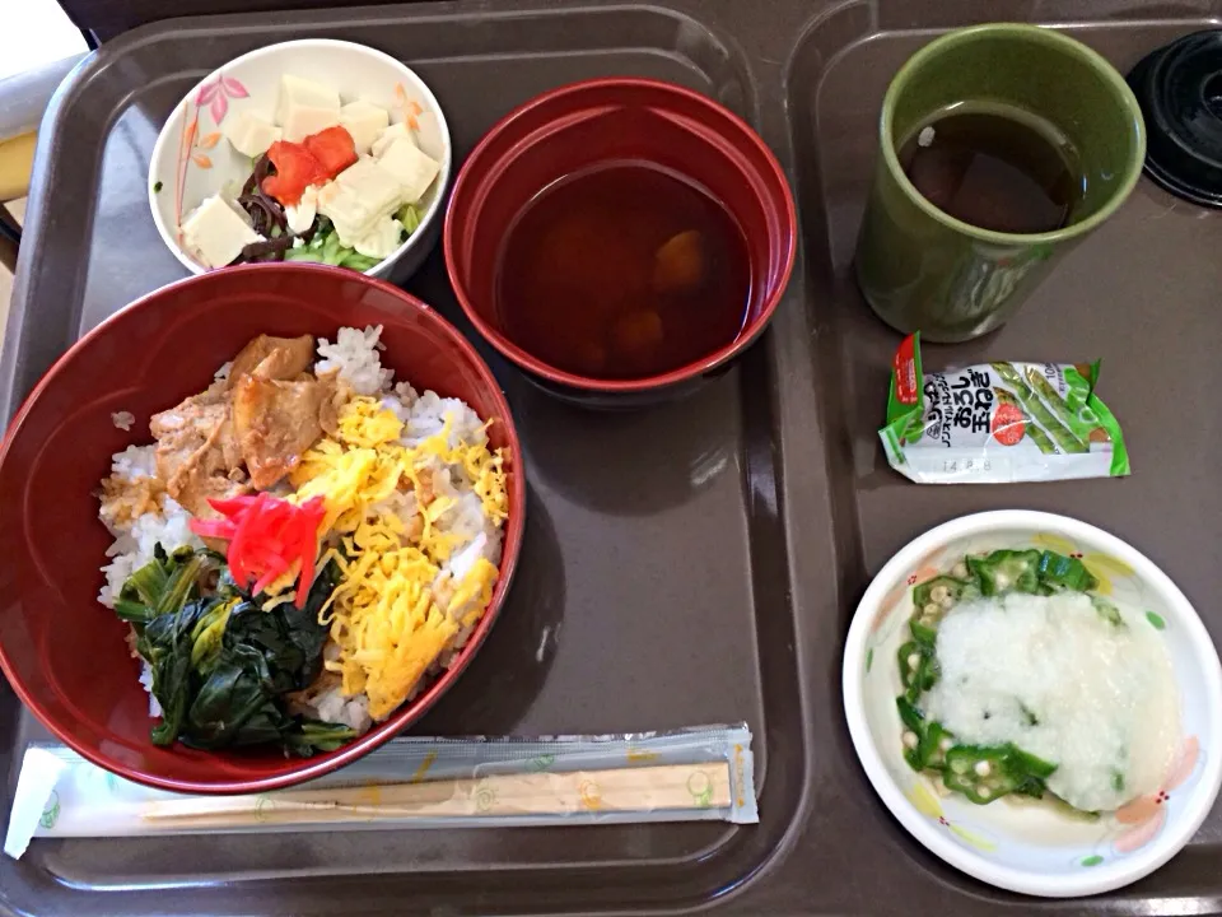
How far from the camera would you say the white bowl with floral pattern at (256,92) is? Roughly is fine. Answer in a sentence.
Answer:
Measured from the camera, the white bowl with floral pattern at (256,92) is 44 cm away.
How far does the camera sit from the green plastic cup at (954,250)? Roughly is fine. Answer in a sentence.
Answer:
In this image, the depth of the green plastic cup at (954,250) is roughly 36 cm.
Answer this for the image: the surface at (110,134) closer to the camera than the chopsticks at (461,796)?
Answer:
nope
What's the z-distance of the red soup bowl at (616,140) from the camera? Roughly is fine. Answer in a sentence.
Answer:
The z-distance from the camera to the red soup bowl at (616,140) is 42 cm.
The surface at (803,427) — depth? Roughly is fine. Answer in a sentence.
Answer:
The picture puts the surface at (803,427) at a depth of 40 cm.
